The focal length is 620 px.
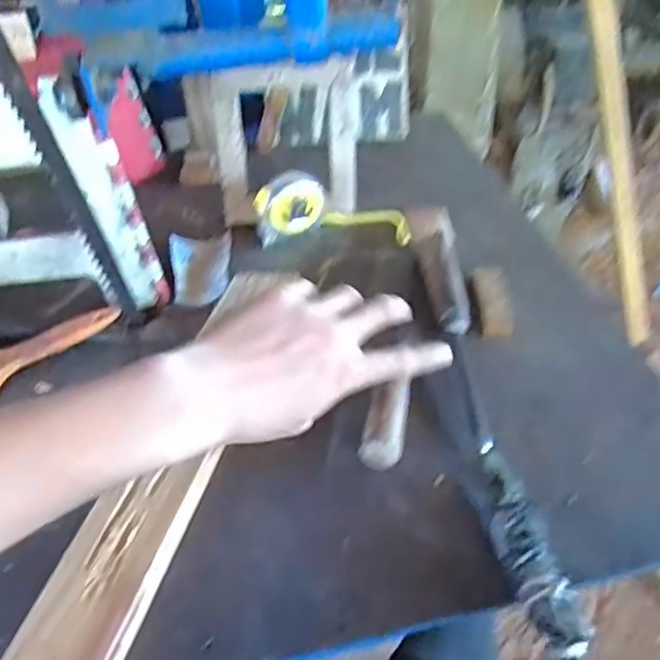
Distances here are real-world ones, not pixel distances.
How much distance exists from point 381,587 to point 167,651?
13.6 cm

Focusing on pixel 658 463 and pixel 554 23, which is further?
pixel 554 23

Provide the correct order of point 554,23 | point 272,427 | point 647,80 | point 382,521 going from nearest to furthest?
1. point 272,427
2. point 382,521
3. point 554,23
4. point 647,80

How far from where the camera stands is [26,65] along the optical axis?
1.637 ft

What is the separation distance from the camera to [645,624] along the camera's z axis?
1080mm

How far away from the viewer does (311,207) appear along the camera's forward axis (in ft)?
2.100

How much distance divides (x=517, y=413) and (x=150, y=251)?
0.352 m

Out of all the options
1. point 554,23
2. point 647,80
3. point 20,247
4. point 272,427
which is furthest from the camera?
point 647,80

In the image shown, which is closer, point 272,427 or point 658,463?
point 272,427

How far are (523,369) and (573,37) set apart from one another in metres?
1.171

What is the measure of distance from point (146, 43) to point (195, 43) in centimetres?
3.4

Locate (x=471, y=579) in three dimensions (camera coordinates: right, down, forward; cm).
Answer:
(9.1, 16.0, 39.7)

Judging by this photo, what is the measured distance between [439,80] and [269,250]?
82.8cm

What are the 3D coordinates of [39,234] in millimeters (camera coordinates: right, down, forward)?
(-257, -85, 549)

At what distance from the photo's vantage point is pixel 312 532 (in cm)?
42.5

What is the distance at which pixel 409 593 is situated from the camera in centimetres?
39.5

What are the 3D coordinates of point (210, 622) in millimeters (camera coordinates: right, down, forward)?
(-74, 181, 384)

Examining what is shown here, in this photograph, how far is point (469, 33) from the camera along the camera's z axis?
121.8cm

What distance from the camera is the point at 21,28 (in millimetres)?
495

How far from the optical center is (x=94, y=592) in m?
0.376

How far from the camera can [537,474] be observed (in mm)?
448

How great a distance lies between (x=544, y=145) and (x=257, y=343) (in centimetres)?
135.8
